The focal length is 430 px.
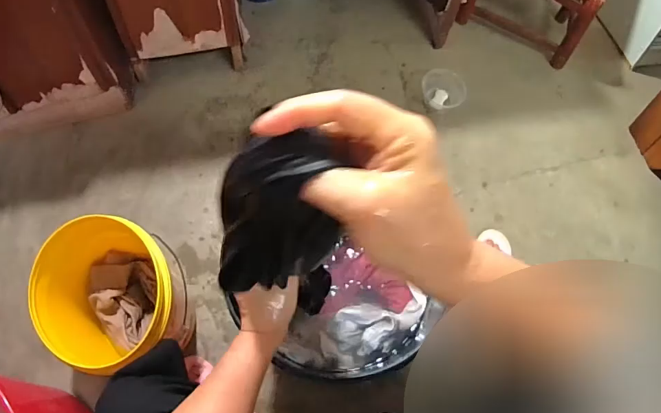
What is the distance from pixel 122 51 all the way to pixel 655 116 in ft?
4.79

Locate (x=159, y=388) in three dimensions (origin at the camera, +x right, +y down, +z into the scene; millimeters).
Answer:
(-197, 218, 436)

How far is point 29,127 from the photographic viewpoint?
944 millimetres

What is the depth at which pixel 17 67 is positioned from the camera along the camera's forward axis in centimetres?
75.9

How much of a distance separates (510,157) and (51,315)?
1084mm

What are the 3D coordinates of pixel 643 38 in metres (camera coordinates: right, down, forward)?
(1.077, -0.535, 1.070)

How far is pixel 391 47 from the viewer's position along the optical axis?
1162mm

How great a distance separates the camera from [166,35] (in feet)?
2.91

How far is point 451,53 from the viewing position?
113.4 cm

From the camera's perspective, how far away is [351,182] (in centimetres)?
20.0

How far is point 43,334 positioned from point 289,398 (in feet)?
1.92

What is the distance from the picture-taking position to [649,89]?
1144mm

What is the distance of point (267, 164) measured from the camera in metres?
0.21

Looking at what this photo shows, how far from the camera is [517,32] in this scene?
3.885 ft

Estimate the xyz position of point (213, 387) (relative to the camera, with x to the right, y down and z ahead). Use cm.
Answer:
(-11.2, 17.9, 37.5)
